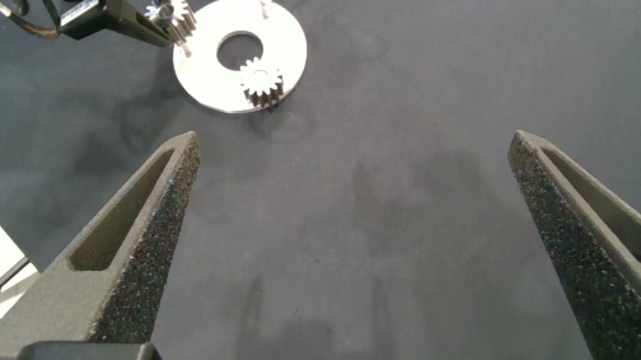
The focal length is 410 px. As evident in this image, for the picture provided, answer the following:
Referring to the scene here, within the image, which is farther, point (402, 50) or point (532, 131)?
point (402, 50)

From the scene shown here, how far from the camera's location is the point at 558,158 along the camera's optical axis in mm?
107

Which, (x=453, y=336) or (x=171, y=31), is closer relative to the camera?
(x=453, y=336)

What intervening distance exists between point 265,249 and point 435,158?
181 mm

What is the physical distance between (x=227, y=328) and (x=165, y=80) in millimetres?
251

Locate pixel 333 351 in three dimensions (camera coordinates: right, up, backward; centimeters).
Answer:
(1.1, -14.2, -34.7)

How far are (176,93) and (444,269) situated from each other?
0.309 m

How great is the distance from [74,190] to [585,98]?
51.0 cm

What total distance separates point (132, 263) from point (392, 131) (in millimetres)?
347

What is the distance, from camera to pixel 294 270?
366 millimetres

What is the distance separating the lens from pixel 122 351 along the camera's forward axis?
64 mm

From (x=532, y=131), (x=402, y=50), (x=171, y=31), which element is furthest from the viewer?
(x=402, y=50)

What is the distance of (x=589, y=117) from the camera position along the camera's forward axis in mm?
409

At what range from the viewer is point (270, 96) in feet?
1.286

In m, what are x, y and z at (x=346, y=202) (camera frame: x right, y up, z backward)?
(0.024, -0.021, -0.383)

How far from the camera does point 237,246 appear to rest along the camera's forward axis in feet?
1.222

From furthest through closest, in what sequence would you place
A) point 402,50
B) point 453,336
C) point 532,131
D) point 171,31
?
1. point 402,50
2. point 532,131
3. point 171,31
4. point 453,336

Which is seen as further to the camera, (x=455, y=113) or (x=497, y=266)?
(x=455, y=113)

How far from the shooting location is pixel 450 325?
35.4cm

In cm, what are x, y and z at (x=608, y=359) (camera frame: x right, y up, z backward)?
(5.5, -3.4, -8.0)

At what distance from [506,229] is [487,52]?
7.34 inches

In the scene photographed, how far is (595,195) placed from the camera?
0.313ft

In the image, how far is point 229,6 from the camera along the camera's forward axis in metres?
0.433
